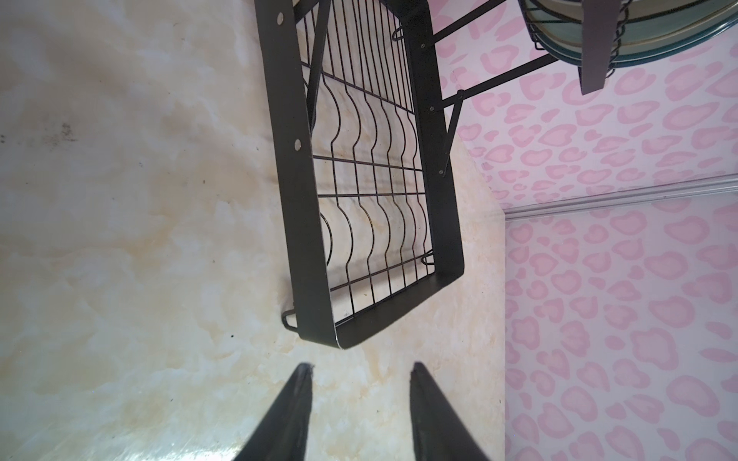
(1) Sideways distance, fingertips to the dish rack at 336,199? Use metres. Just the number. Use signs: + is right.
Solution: -0.027
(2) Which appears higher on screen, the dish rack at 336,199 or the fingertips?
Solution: the dish rack at 336,199
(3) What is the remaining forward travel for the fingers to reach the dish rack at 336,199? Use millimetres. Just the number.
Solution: 217
